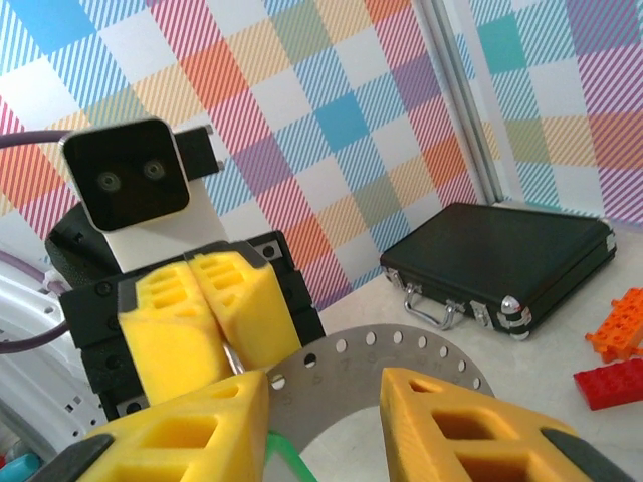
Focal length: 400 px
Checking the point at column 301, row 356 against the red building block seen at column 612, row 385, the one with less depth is the point at column 301, row 356.
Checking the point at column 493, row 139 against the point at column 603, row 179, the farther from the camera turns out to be the point at column 493, row 139.
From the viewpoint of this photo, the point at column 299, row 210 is 77.7cm away.
